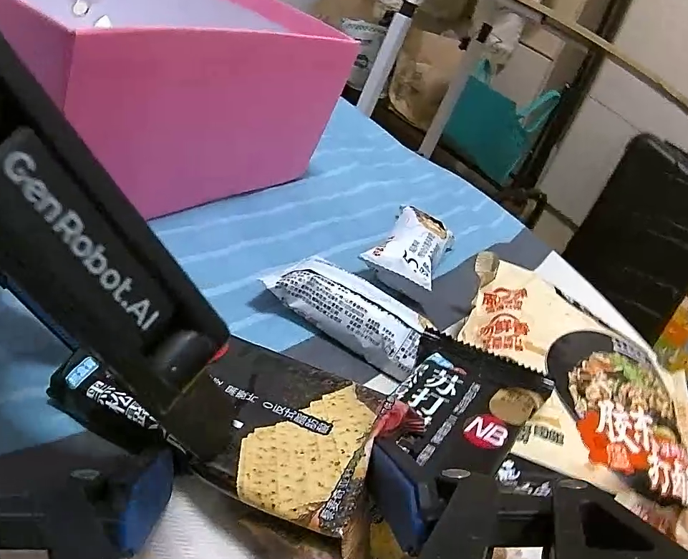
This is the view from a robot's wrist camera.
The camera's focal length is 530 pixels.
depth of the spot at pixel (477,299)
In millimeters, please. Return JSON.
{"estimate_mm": 283}

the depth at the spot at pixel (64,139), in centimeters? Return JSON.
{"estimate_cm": 6.3}

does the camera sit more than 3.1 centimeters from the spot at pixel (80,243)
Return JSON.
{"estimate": true}

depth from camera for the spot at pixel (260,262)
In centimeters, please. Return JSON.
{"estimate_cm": 28.2}

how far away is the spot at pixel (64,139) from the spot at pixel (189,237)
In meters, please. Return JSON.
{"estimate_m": 0.217}

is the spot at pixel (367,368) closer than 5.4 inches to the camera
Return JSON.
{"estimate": false}

